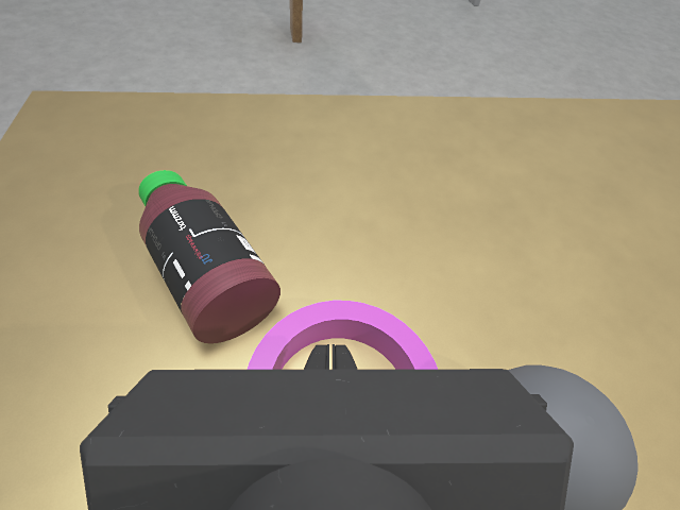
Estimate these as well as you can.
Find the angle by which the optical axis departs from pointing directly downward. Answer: 39°
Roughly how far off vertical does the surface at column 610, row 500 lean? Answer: 40°
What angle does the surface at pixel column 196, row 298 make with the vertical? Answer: 47°
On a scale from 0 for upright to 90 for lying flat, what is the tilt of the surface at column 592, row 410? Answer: 81°
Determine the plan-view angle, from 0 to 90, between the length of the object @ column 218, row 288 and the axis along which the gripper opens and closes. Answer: 55°
